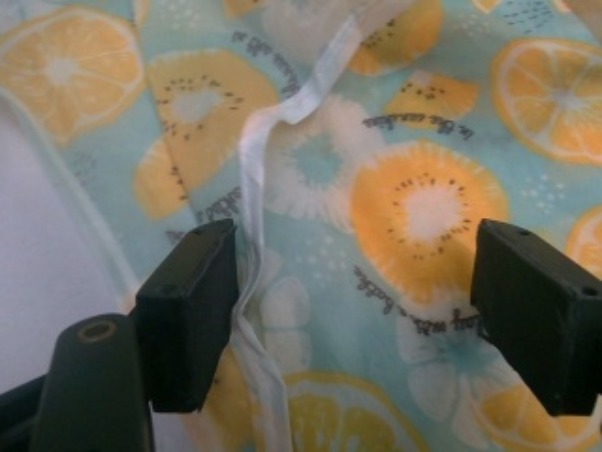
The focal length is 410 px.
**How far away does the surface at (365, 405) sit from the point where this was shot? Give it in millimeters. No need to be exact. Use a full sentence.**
The camera sees the surface at (365, 405) at a depth of 91 millimeters.

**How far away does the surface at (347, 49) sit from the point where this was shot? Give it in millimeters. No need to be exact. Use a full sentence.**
The camera sees the surface at (347, 49) at a depth of 132 millimeters.

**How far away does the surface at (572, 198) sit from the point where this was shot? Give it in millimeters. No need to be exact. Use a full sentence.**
The camera sees the surface at (572, 198) at a depth of 115 millimeters.

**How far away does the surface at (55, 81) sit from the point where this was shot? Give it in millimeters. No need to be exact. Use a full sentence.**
The camera sees the surface at (55, 81) at a depth of 129 millimeters.

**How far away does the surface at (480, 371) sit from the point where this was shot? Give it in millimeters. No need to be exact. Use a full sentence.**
The camera sees the surface at (480, 371) at a depth of 96 millimeters.

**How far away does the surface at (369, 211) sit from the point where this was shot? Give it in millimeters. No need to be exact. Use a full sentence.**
The camera sees the surface at (369, 211) at a depth of 112 millimeters.

